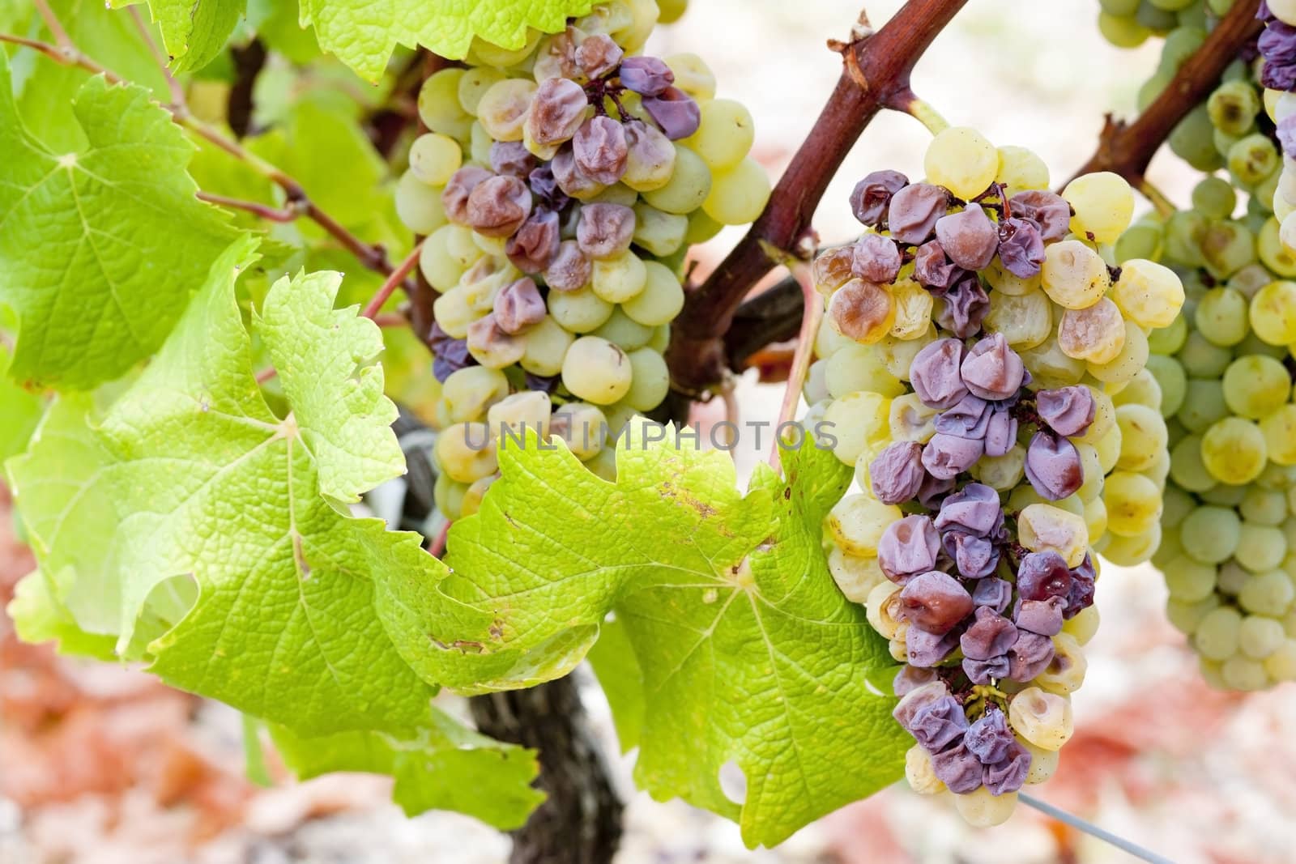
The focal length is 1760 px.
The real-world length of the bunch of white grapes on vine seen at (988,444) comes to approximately 150 millimeters.
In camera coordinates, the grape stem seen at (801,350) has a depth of 435 millimeters.
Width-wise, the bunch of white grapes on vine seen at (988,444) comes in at 78 millimeters.
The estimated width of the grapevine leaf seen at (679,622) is 118 millimeters.
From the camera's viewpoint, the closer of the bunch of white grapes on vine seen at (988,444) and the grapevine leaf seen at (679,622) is the bunch of white grapes on vine.
